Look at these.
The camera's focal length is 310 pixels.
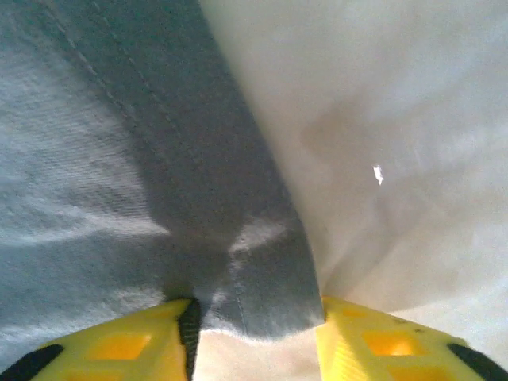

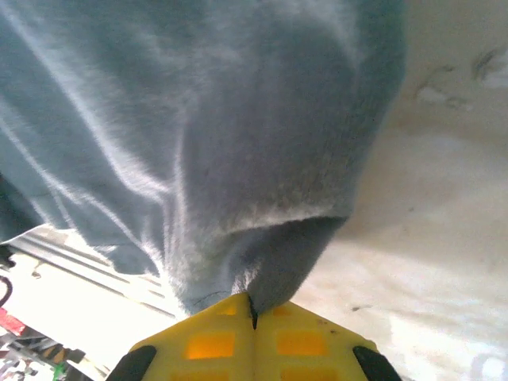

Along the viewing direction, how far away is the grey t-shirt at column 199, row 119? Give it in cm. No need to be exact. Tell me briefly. Somewhere near 8 centimeters.
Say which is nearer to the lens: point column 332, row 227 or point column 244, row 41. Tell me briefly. Closer: point column 244, row 41
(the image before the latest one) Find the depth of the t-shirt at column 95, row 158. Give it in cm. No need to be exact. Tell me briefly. 7 centimeters, roughly.
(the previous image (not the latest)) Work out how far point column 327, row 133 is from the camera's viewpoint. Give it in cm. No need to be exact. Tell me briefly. 7 centimeters, roughly.
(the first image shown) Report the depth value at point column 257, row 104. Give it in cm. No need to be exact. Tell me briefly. Looks like 6 centimeters.
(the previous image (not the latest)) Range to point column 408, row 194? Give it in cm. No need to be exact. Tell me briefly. About 7 centimeters.
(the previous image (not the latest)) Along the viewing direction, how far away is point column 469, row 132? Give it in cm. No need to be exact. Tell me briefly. 7 centimeters, roughly.
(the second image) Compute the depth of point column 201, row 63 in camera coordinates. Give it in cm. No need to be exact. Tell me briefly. Roughly 7 centimeters from the viewpoint.
